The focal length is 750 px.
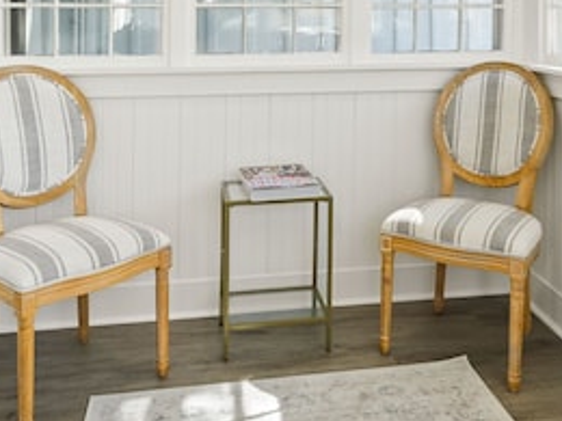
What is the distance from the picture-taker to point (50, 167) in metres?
2.90

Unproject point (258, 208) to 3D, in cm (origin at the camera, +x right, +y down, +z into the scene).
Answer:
(-10, -2, 337)

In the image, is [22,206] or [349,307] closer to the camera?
[22,206]

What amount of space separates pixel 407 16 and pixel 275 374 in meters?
1.70

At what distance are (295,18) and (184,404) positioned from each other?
5.58 feet

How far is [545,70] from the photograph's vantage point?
10.1 ft

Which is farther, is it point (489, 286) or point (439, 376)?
point (489, 286)

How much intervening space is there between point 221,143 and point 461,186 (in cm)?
112

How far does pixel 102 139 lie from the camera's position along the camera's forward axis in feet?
10.5

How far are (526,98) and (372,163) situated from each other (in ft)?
2.42

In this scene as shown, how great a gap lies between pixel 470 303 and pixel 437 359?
0.65 metres

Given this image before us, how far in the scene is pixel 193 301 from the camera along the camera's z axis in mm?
3387

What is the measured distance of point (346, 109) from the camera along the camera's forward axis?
334cm

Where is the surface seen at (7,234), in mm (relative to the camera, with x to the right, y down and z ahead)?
(-917, 72, 2626)

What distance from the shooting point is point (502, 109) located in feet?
10.3

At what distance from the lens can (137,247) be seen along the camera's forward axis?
2.66 metres

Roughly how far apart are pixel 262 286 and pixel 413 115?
1032 mm

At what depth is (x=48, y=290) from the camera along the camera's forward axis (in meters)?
2.44

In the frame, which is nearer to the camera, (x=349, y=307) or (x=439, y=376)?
(x=439, y=376)

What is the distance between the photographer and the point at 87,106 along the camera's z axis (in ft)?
9.86

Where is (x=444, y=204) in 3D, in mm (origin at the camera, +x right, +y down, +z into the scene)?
(655, -29, 2990)
